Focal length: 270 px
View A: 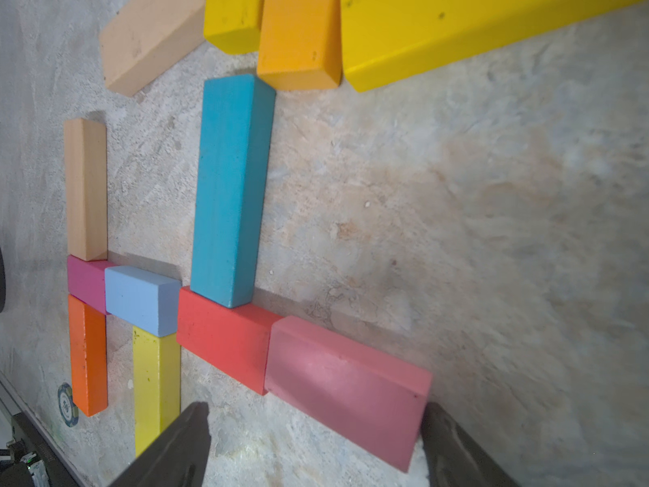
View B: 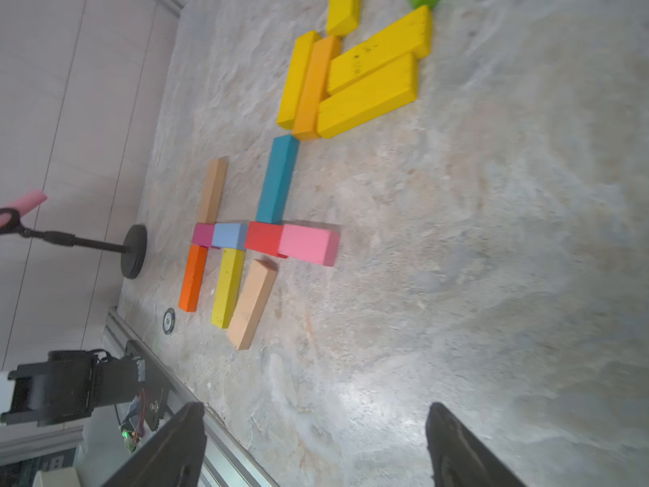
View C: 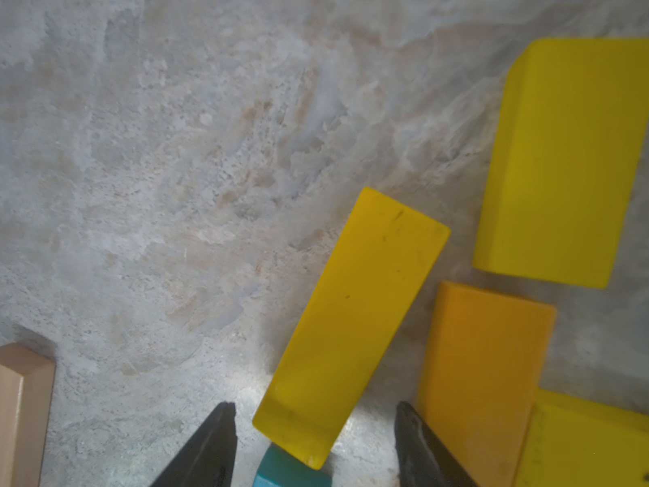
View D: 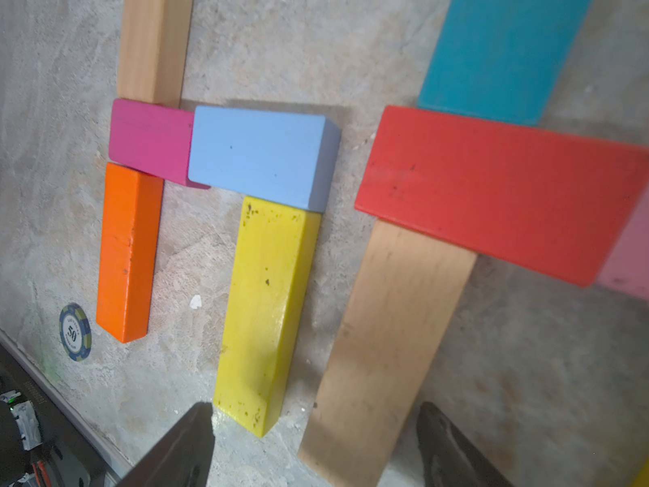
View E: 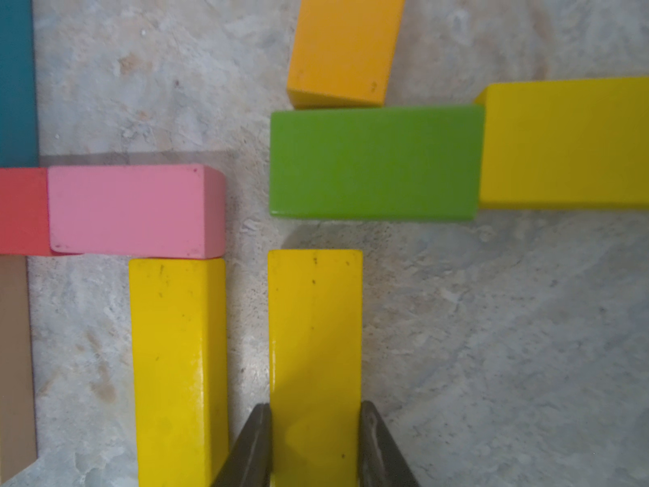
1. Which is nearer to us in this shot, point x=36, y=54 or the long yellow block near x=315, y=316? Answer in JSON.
{"answer": "long yellow block near x=315, y=316"}
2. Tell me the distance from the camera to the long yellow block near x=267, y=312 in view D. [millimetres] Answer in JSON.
{"answer_mm": 104}
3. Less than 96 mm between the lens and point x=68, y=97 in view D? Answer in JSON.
{"answer": false}
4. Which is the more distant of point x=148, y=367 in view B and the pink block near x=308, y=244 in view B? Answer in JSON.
{"answer": "point x=148, y=367 in view B"}
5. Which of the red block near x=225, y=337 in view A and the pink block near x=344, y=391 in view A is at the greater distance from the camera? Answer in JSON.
{"answer": "red block"}
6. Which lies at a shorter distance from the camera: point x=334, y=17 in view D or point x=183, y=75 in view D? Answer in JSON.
{"answer": "point x=334, y=17 in view D"}
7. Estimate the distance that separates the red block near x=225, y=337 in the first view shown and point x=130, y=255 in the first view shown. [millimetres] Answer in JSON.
{"answer_mm": 115}
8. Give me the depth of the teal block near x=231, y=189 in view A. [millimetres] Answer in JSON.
{"answer_mm": 116}
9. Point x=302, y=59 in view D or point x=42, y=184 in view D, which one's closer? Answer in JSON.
{"answer": "point x=302, y=59 in view D"}
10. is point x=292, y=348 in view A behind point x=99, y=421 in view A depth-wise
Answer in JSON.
{"answer": false}
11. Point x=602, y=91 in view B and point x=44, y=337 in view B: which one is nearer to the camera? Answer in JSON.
{"answer": "point x=602, y=91 in view B"}
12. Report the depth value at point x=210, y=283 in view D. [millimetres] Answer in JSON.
{"answer_mm": 135}
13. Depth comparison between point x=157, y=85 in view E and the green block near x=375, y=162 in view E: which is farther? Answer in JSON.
{"answer": "point x=157, y=85 in view E"}
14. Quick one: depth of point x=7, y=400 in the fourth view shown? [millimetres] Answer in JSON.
{"answer_mm": 208}
